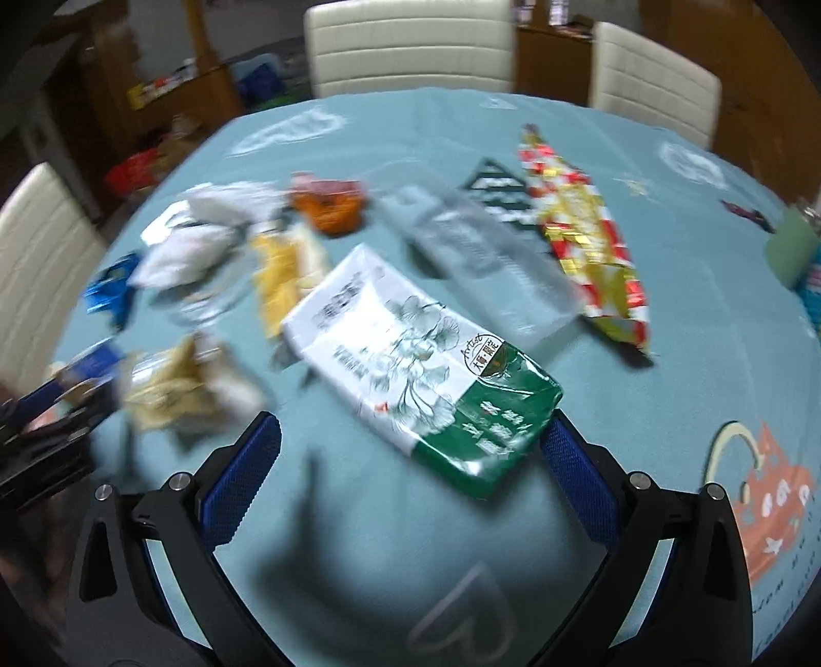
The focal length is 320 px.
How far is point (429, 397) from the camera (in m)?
0.11
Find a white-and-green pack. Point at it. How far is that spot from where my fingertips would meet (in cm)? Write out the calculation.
Where the fingertips would meet: at (412, 416), depth ≈ 12.9 cm
White-and-green pack: at (421, 365), depth ≈ 11.1 cm
Ahead = object depth − fingertip depth = 11.1 − 12.9 = -1.8 cm
Right of the fingertips ≈ 0.3 cm
Down from the fingertips ≈ -2.4 cm
Distance = √(ahead² + right² + down²) = √((-1.8)² + 0.3² + (-2.4)²) = 3.0 cm
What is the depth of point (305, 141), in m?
0.31
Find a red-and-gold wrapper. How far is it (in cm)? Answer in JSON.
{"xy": [585, 241], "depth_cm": 17.5}
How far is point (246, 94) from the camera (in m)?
1.75
